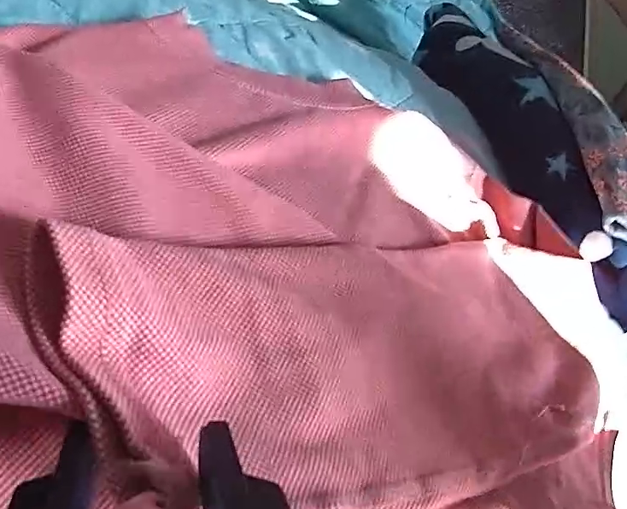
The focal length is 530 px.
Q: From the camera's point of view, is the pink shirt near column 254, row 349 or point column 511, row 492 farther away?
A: Point column 511, row 492.
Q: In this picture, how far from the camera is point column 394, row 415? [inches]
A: Roughly 6.9 in.
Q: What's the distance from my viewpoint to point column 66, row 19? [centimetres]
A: Roughly 22.3 cm.
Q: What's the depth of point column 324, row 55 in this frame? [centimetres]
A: Roughly 35.4 cm.
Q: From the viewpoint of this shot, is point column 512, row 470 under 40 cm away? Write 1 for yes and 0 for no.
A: 1
